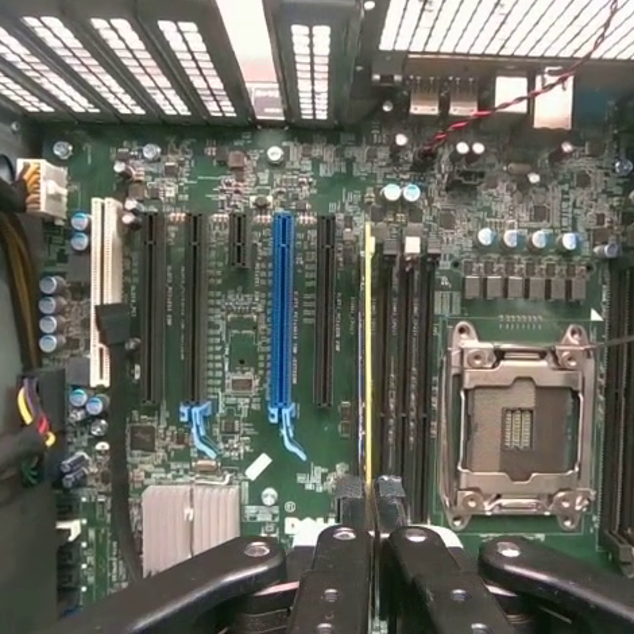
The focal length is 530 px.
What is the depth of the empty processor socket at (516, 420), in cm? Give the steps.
Physical size ≈ 8.3 cm
Edge pixels: (514, 514), (518, 345)
Apparent size = √((518 - 514)² + (514 - 345)²) = 169 px
Distance = focal length × physical size / apparent size = 530 × 8.3 / 169 = 26.0 cm
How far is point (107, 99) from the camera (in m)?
0.221
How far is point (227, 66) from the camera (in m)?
0.189
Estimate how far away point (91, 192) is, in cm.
25.1
